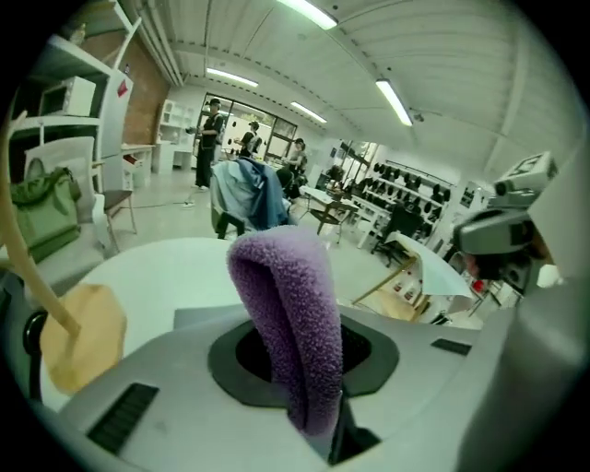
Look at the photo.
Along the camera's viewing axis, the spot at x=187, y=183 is 2.46 m out.
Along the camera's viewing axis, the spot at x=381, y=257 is 2.31 m out.
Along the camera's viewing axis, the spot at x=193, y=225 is 1.40 m out.
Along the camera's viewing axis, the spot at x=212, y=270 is 0.23 m out.
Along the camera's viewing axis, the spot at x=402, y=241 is 0.73 m out.
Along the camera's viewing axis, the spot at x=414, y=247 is 0.68 m out.
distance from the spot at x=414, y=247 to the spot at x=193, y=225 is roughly 2.05 m
